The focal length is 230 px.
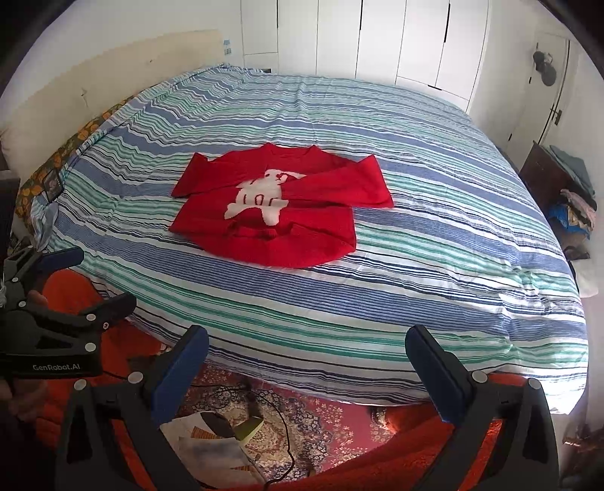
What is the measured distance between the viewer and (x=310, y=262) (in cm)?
35.4

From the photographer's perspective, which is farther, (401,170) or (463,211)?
(401,170)

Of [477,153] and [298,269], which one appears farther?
[477,153]

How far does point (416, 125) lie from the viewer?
0.744 m

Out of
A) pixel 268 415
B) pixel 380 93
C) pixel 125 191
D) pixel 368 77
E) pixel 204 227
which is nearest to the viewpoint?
pixel 204 227

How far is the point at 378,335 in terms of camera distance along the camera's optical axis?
282mm

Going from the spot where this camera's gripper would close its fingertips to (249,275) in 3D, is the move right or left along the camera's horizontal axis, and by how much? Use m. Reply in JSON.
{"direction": "left", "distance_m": 0.082}

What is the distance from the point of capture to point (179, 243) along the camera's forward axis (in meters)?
0.384

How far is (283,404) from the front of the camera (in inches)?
25.08

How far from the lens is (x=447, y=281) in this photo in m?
0.338

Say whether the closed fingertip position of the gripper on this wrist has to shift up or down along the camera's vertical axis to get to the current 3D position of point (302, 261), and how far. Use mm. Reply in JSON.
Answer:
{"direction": "up", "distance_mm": 36}

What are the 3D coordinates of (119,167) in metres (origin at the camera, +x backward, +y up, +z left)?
(-0.553, 0.311, 0.617)

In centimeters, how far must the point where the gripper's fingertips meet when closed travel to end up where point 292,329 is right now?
17.1

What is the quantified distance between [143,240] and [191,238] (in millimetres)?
120

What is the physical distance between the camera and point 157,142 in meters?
0.651

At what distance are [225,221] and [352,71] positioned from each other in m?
2.247

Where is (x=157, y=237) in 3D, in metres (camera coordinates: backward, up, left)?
(-0.396, 0.047, 0.288)

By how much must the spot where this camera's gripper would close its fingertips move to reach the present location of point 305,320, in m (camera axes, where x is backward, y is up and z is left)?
(-0.169, -0.042, -0.002)

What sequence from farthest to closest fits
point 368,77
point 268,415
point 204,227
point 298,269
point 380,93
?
point 368,77 → point 380,93 → point 268,415 → point 204,227 → point 298,269

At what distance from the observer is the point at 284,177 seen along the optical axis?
50.5cm

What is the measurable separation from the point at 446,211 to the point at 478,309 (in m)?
0.236

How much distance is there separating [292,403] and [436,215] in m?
0.662

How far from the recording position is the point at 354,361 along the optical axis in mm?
264

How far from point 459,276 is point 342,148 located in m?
0.445

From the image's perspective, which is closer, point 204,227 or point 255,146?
point 204,227

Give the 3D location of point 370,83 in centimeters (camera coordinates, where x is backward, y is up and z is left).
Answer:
(-119.8, 119.9, -45.3)

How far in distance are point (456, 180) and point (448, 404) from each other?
0.639 meters
